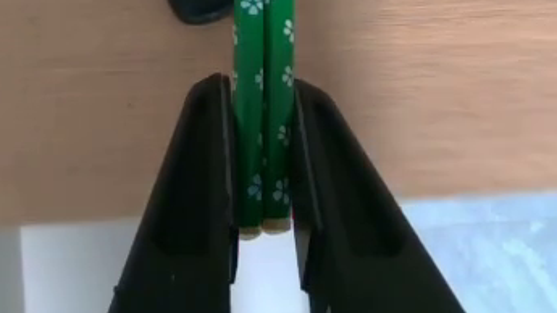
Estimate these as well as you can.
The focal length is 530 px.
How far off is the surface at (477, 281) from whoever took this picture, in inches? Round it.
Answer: 42 in.
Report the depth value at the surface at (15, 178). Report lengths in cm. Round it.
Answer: 14 cm.
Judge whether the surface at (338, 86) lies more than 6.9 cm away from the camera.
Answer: Yes.
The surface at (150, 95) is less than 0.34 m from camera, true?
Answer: Yes.
